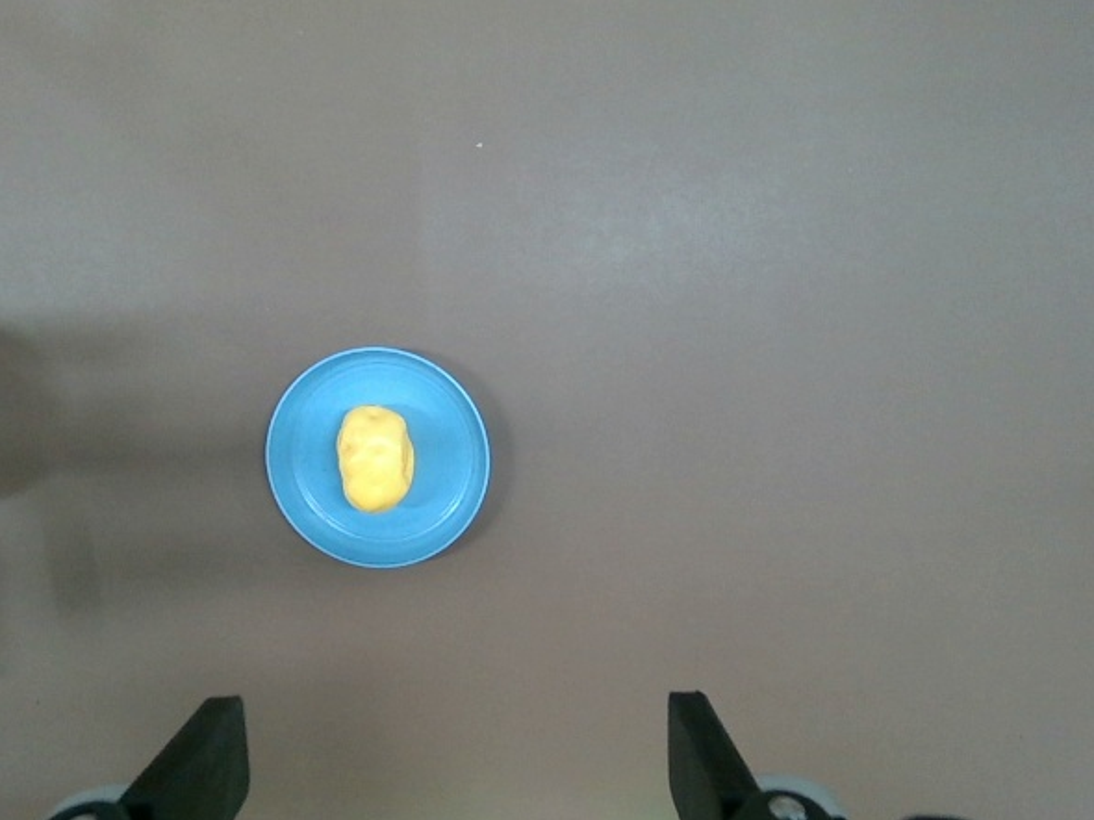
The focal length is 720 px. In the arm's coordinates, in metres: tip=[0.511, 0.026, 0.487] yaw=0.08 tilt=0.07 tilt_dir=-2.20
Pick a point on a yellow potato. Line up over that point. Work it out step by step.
Yellow potato: at (375, 449)
Where the gripper would land: (511, 420)
Error right in the picture ~ -0.112 m
Error up in the picture ~ -0.016 m
Picture right, in the arm's axes = (cos(yaw), sin(yaw)) = (cos(0.08), sin(0.08)) = (0.997, 0.080)
Picture up, in the arm's axes = (-sin(yaw), cos(yaw)) = (-0.080, 0.997)
Move = error right * picture right + error up * picture up = -0.112 * (0.997, 0.080) + (-0.016) * (-0.080, 0.997) = (-0.110, -0.025) m
New position = tip + move = (0.511, 0.026) + (-0.110, -0.025) = (0.401, 0.001) m
Distance to move = sqrt((-0.110)**2 + (-0.025)**2) = 0.113 m
Already lined up (within 0.02 m)? 0.113 >= 0.02, so no
